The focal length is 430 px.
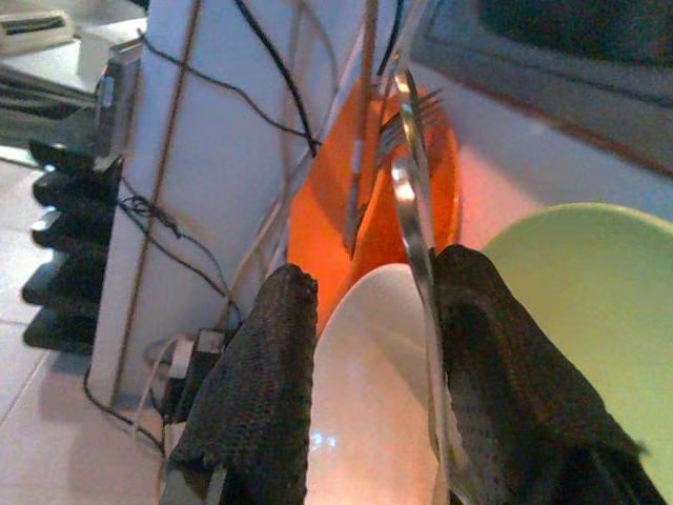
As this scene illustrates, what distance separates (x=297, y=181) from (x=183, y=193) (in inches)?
5.22

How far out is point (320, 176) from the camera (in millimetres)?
378

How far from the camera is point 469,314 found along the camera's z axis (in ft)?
0.24

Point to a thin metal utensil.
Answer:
[415, 210]

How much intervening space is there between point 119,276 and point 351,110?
0.38 m

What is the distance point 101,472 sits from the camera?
601 mm

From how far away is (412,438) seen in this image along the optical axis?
19.4cm

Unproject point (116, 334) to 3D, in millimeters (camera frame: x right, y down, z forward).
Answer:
(-309, 111, 584)

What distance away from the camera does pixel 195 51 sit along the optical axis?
0.41m

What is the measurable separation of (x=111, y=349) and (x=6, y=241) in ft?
1.54

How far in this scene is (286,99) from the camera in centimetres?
44.1

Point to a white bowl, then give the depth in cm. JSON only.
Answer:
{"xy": [368, 422], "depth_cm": 21.1}

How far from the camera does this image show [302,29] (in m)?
0.42

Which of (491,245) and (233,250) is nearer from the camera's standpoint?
(491,245)

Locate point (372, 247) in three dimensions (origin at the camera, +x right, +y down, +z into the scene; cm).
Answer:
(1.9, -0.3, 23.7)

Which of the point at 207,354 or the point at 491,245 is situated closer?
the point at 491,245

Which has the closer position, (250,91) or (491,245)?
(491,245)

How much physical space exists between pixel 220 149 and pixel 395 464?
375mm

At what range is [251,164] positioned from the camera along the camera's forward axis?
0.48m
